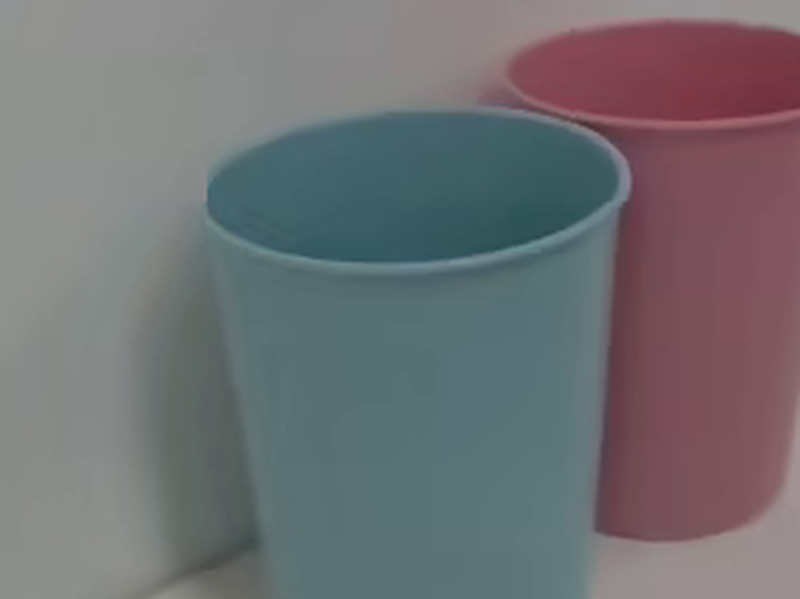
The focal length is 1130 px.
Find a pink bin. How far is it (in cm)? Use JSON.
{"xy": [709, 275], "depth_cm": 49.7}
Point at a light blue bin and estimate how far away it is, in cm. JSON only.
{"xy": [418, 413], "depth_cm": 39.8}
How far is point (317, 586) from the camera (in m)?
0.462
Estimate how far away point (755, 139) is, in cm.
46.4
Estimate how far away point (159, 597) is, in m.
0.567
